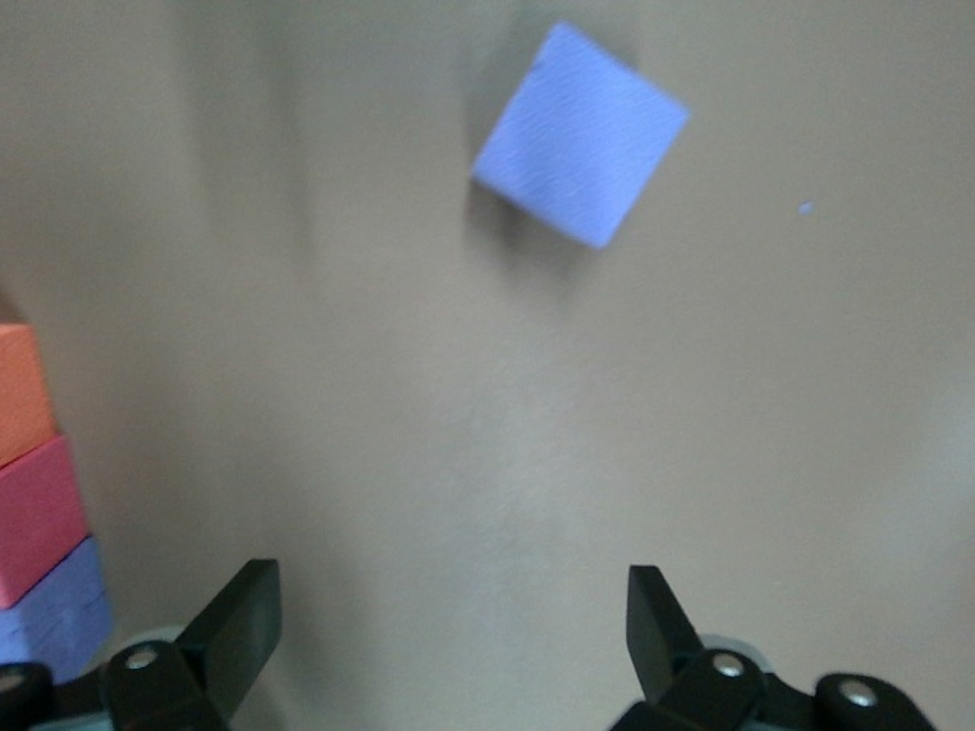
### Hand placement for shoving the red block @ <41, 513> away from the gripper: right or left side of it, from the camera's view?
right

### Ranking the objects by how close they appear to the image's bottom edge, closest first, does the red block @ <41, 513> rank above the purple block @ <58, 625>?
no

